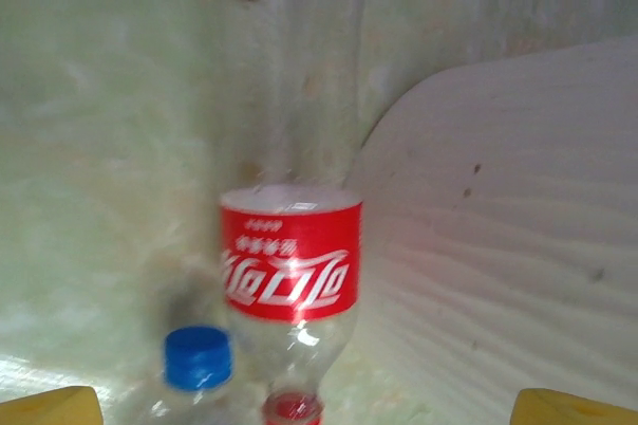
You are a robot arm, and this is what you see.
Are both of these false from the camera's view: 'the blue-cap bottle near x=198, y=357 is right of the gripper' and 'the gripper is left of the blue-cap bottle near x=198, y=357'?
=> yes
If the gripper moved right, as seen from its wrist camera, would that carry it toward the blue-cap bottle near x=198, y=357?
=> no
